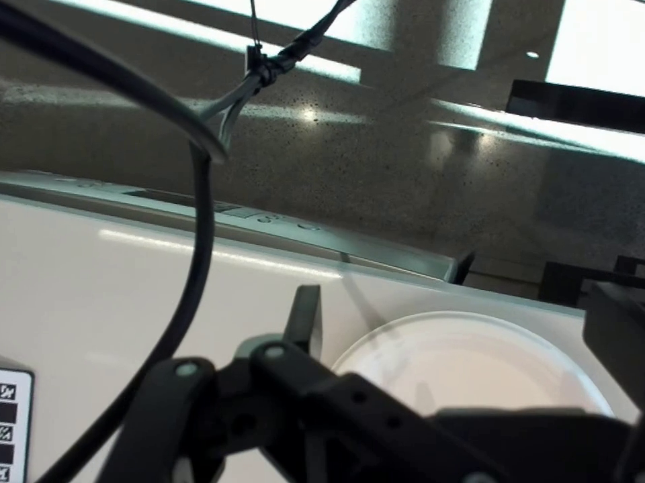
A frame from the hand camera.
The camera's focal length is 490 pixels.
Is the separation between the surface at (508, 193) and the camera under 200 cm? Yep.
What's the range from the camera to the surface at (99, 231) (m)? I'd estimate 0.46 m.
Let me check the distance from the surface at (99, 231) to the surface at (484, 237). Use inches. It's about 35 in.
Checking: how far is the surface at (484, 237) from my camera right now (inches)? About 45 in from the camera.
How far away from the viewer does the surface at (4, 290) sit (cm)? Estimated at 50 cm.
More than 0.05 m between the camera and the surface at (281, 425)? Yep.
